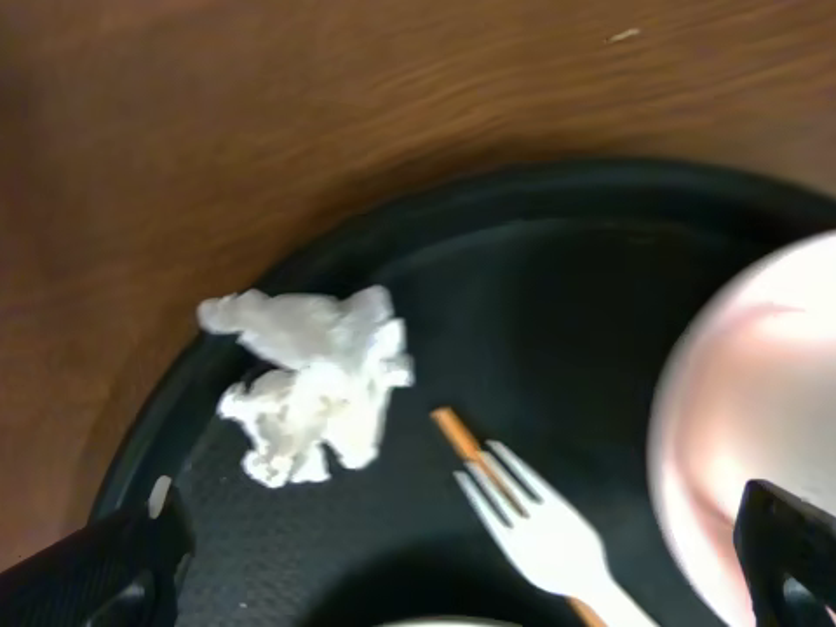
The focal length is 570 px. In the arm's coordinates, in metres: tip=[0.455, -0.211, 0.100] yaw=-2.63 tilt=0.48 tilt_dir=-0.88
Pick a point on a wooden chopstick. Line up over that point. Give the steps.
Wooden chopstick: at (464, 444)
Spot straight below the gripper: (491, 417)
Offset right in the picture ≈ -0.008 m
Offset up in the picture ≈ -0.009 m
Picture right, in the arm's axes = (cos(yaw), sin(yaw)) = (cos(-2.63), sin(-2.63)) = (-0.872, -0.490)
Picture up, in the arm's axes = (-sin(yaw), cos(yaw)) = (0.490, -0.872)
Move = offset right · picture right + offset up · picture up = -0.008 · (-0.872, -0.490) + (-0.009) · (0.490, -0.872) = (0.003, 0.012) m
New position = tip + move = (0.455, -0.211) + (0.003, 0.012) = (0.458, -0.199) m
Length of the move = √(0.003² + 0.012²) = 0.012 m
Already lined up (within 0.02 m)? 0.012 < 0.02, so yes
